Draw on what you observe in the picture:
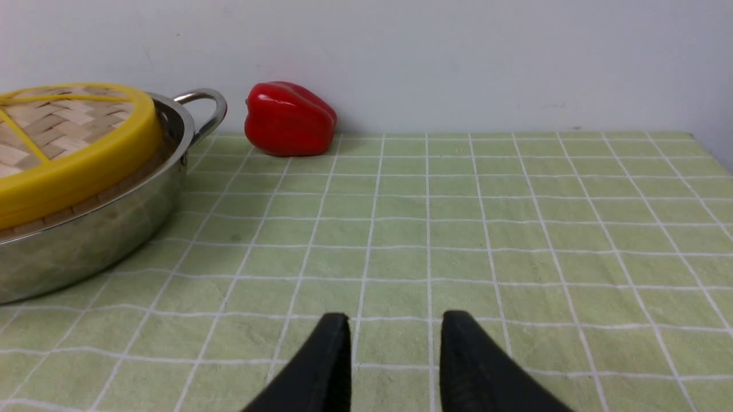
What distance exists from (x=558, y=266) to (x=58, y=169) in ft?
1.156

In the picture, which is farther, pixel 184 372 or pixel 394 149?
pixel 394 149

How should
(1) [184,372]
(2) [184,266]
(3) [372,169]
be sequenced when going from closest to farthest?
(1) [184,372], (2) [184,266], (3) [372,169]

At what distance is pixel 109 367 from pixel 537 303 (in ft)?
0.915

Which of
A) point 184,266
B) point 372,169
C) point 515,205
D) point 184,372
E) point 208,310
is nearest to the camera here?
point 184,372

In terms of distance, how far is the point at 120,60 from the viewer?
1.881 feet

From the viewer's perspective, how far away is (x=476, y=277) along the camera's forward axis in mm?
377

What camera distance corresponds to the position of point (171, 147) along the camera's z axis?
17.55 inches

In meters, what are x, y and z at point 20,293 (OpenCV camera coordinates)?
(-0.249, 0.054, 0.364)

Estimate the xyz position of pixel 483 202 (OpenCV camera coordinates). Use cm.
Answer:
(9.4, -1.2, 46.2)

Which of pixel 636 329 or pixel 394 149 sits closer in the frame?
pixel 636 329

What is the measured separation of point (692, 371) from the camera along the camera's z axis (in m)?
0.300

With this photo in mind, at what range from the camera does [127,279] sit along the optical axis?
0.399 m

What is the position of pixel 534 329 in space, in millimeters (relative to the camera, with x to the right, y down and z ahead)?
(100, 73, 333)

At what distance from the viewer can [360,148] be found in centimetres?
56.8

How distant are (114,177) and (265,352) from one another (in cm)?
17.3

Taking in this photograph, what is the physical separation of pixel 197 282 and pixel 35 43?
381 millimetres

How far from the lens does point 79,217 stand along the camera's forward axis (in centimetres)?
34.1

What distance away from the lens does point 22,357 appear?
0.336 m

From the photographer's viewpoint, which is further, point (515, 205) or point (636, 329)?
point (515, 205)

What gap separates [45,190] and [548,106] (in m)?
0.469

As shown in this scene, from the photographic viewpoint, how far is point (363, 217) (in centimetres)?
45.4

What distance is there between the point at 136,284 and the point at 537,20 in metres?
0.432
